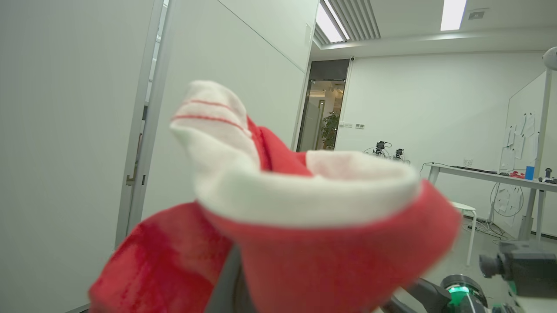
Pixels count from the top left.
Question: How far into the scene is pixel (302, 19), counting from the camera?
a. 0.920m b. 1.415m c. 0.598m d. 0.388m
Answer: b

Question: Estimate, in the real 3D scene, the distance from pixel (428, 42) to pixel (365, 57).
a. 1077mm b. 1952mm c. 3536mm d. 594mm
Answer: a

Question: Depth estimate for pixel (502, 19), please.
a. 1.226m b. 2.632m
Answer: b

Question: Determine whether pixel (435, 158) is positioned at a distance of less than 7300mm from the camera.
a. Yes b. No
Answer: a

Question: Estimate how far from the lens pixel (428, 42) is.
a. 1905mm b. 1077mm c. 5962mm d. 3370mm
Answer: d

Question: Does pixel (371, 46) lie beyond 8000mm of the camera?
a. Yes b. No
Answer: b

